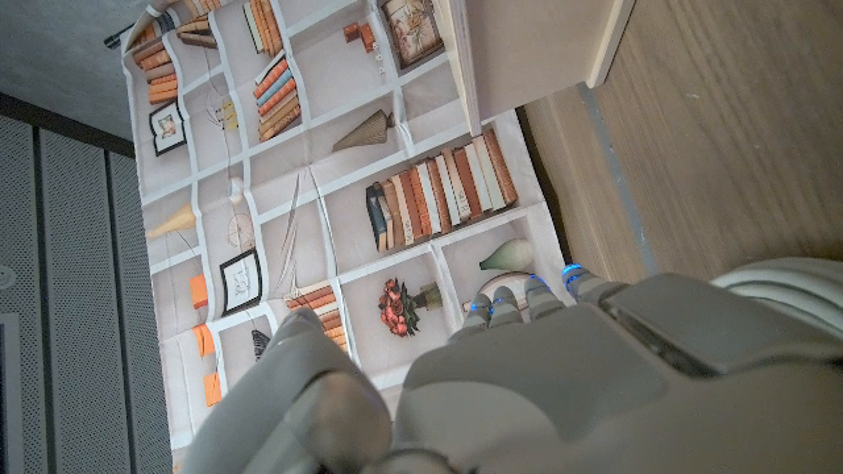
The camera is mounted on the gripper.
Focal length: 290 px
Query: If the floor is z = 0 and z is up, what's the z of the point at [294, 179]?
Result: Approximately 44.9 cm
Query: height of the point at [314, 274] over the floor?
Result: Approximately 44.5 cm
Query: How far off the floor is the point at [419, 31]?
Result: Approximately 13.3 cm
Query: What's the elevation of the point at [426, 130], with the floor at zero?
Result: Approximately 16.9 cm
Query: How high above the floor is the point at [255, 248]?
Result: Approximately 57.0 cm
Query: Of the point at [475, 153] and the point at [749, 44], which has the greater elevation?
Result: The point at [475, 153]
